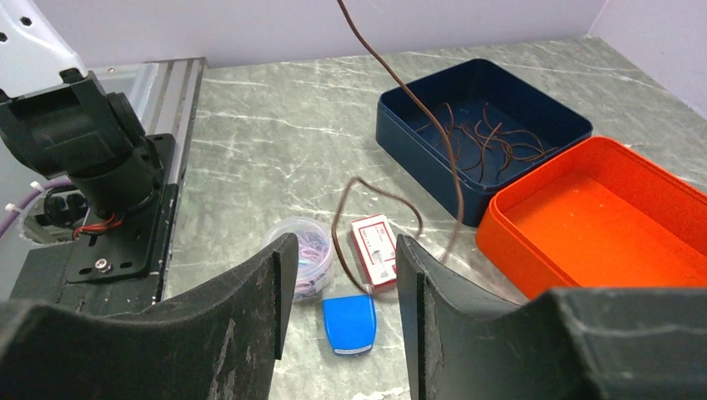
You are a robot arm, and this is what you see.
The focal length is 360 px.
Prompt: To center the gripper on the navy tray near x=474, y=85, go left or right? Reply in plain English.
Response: In this image, the navy tray near x=474, y=85 sits on the gripper's right.

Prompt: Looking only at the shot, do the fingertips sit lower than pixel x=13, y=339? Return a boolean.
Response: False.

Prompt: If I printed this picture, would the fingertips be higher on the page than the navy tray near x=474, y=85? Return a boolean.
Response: False.

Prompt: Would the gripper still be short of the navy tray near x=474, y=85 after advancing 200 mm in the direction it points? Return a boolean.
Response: true

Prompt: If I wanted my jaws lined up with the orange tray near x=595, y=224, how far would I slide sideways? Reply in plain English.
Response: To be in line with the orange tray near x=595, y=224, the fingertips should slide 0.255 m right.

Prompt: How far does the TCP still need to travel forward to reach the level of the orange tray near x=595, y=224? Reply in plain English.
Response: The forward offset of the orange tray near x=595, y=224 from the gripper's fingertips along the tool axis is 0.143 m.

